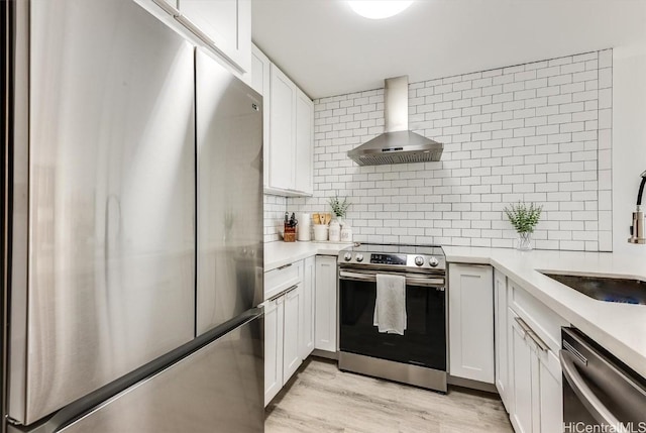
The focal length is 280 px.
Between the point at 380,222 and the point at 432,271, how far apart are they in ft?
2.92

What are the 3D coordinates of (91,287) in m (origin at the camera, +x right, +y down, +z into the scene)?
(-0.51, 0.16, 0.62)

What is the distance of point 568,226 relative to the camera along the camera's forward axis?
2203 millimetres

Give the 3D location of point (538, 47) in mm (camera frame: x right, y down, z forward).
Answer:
(1604, -1255, 2090)

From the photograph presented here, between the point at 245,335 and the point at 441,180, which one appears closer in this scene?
the point at 245,335

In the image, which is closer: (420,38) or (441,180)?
(420,38)

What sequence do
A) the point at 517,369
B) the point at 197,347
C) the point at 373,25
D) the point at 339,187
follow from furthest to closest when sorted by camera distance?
1. the point at 339,187
2. the point at 373,25
3. the point at 517,369
4. the point at 197,347

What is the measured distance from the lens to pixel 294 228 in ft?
9.29

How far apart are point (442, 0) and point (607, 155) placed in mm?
1715

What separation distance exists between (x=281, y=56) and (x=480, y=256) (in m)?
2.09

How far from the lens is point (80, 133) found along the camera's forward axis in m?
0.61

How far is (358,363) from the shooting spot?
2.13 meters

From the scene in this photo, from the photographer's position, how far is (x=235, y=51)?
4.14ft

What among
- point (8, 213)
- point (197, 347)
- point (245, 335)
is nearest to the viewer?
point (8, 213)

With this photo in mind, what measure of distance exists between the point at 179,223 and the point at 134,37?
499mm

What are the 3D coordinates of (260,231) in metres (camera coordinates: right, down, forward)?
(-0.28, 0.07, 1.25)

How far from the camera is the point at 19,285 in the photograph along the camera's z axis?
1.73 ft

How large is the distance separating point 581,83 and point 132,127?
3.00 meters

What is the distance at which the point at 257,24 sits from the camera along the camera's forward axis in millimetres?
1837

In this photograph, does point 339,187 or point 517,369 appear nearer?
point 517,369

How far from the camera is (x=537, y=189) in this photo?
2.29m

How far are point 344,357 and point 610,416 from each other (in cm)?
174

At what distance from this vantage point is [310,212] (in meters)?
3.00
